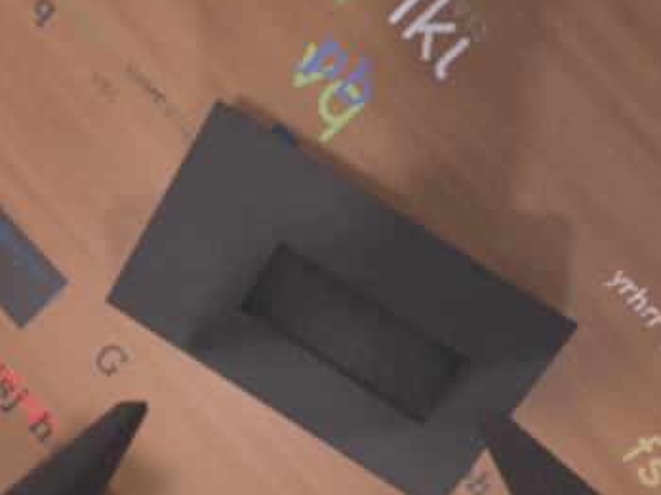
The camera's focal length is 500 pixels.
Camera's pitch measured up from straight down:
7 degrees
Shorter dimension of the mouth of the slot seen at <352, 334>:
2.2cm
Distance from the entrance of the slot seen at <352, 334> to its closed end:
0.3cm
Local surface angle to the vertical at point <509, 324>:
90 degrees
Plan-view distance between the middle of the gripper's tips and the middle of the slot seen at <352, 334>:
1.4cm
